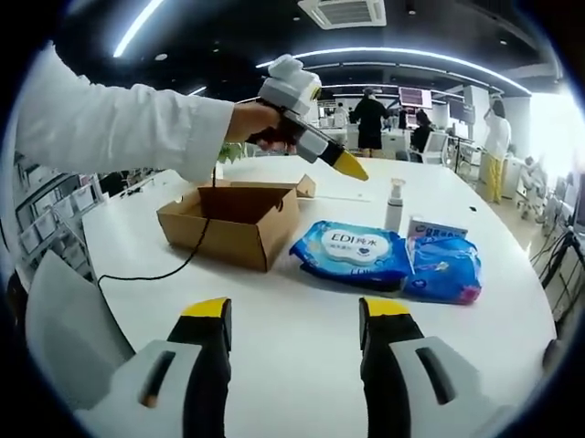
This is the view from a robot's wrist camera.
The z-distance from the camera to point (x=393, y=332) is 65 mm.
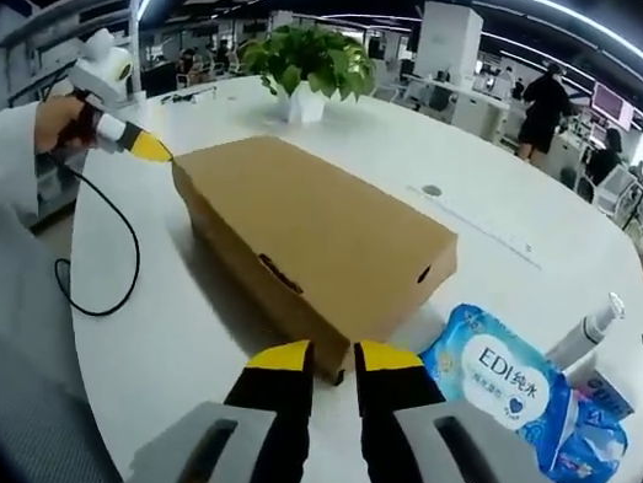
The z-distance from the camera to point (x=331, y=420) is 175 mm.
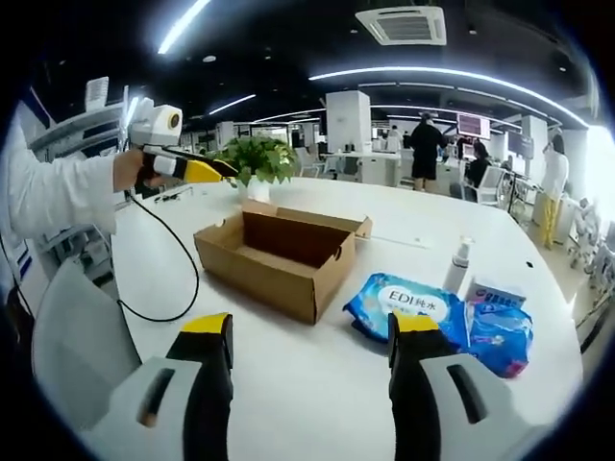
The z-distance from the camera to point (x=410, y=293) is 269 mm.
